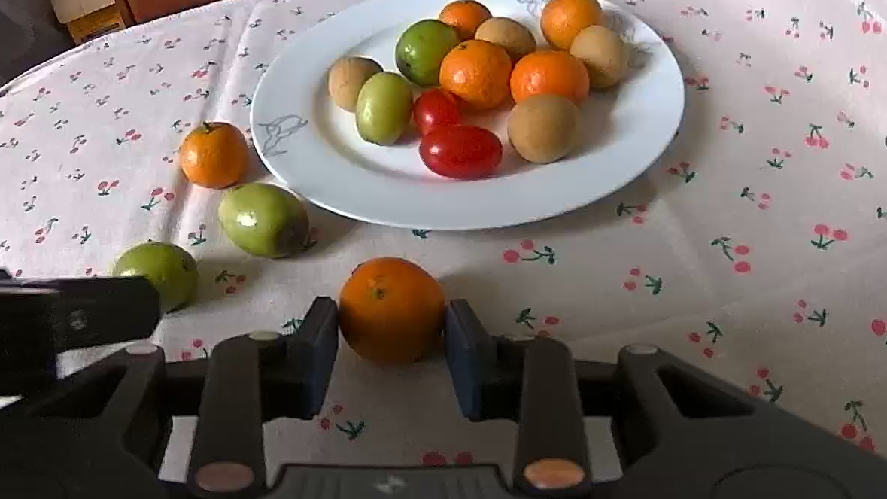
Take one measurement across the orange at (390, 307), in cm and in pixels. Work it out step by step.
True size ≈ 2.9 cm
Opposite edges: (385, 364), (396, 258)
Apparent size = sqrt((396 - 385)^2 + (364 - 258)^2) = 107 px
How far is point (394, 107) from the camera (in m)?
0.231
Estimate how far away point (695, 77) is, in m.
0.249
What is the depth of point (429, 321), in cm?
14.0
